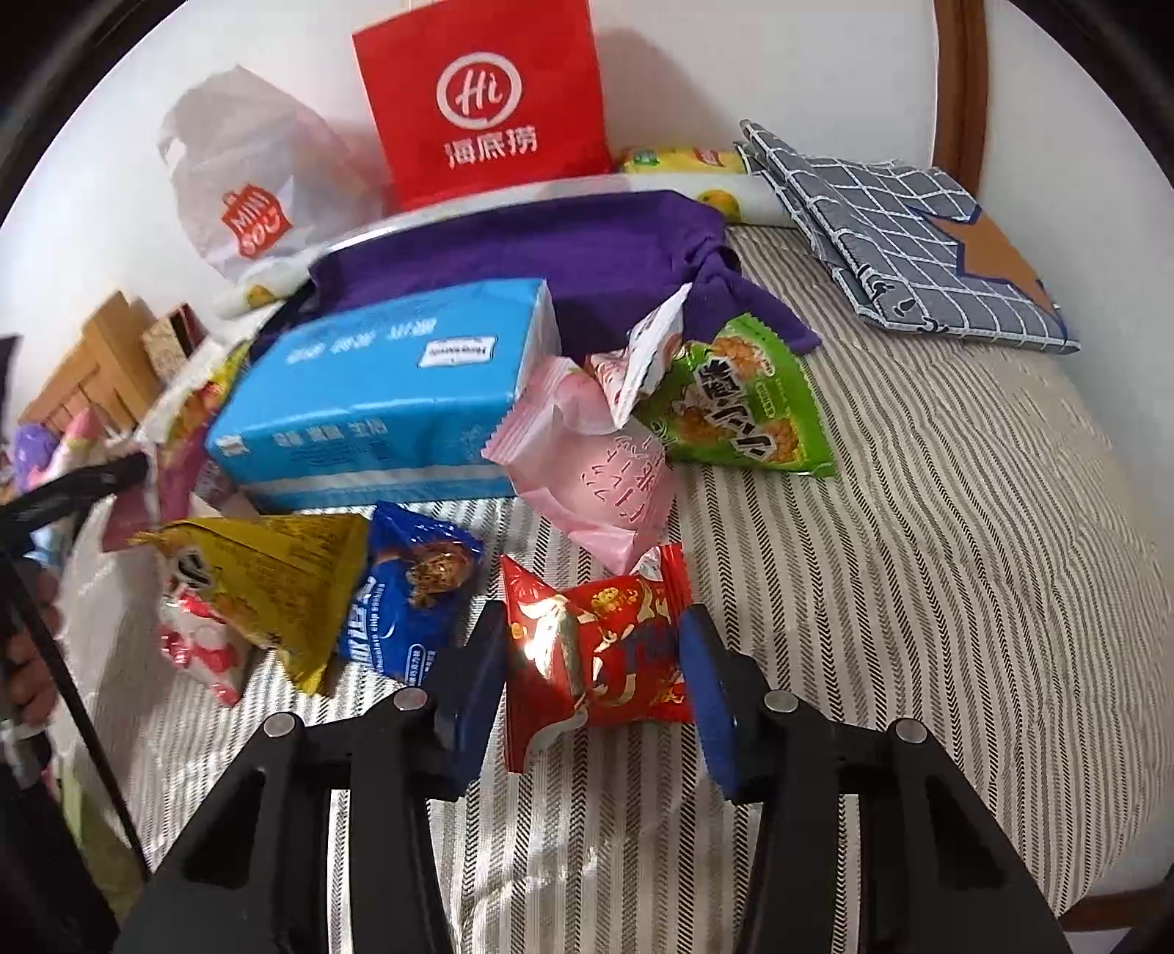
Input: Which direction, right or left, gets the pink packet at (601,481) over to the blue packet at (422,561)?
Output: Left.
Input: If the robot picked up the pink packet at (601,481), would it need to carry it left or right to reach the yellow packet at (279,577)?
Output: Left.
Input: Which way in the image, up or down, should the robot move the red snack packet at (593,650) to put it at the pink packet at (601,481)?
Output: Up.
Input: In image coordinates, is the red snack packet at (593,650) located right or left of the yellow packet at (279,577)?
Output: Right.
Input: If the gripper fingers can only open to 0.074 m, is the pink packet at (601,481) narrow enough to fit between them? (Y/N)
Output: Y.
